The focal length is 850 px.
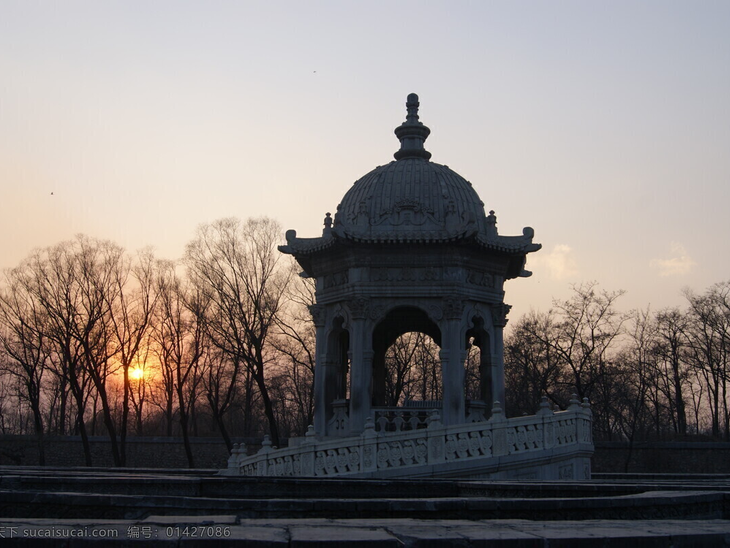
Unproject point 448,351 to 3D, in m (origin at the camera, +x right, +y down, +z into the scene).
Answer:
(2.21, 2.06, 22.57)

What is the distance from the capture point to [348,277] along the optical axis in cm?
2336

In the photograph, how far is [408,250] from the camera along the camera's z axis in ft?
75.2

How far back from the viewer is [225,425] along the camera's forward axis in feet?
242

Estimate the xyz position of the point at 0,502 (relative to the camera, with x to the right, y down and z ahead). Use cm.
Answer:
(-366, 229, 852)

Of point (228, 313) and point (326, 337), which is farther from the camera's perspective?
point (228, 313)

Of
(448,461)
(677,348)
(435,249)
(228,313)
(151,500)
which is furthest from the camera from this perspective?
(677,348)

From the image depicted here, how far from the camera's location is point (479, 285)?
77.5ft

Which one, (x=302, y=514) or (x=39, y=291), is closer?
(x=302, y=514)

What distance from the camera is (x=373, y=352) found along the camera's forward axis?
1008 inches

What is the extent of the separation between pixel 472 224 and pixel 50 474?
493 inches

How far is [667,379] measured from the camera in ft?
173

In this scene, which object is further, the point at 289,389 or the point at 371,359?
the point at 289,389

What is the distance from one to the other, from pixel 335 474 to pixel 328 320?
6.72m

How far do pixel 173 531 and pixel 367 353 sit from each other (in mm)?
17324

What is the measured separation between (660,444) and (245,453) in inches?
881

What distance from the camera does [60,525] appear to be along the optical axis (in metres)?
5.63

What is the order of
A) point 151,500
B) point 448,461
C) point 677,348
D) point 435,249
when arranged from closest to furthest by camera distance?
point 151,500 < point 448,461 < point 435,249 < point 677,348

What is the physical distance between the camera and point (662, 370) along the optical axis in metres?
52.8

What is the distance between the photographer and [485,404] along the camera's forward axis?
23.8 m

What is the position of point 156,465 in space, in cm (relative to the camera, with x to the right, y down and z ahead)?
(-1052, 967, 4280)

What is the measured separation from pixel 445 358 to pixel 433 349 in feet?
101

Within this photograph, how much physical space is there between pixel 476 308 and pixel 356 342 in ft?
11.5
